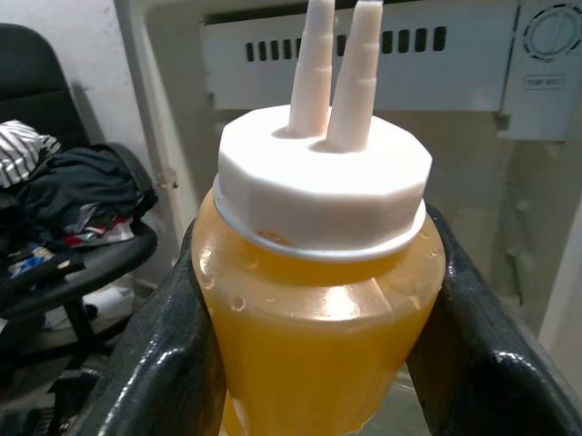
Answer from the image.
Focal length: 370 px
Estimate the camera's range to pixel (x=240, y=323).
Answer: About 58 mm from the camera.
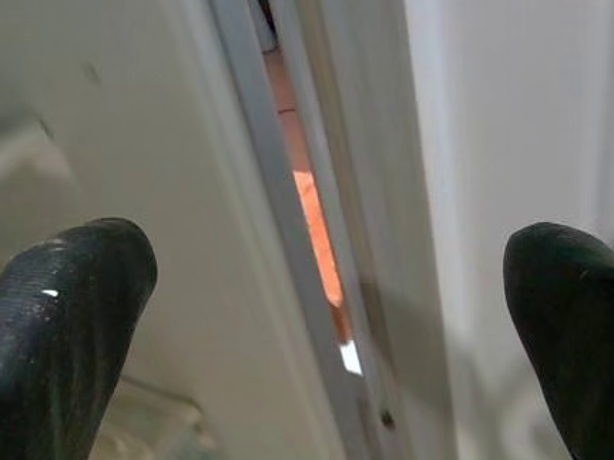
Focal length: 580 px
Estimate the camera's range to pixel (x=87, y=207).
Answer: About 246 mm from the camera.
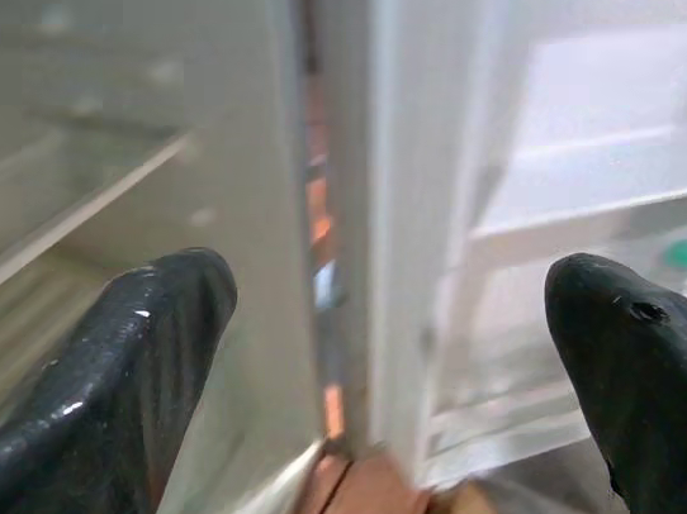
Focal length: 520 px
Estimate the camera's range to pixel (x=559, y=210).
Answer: About 358 mm from the camera.
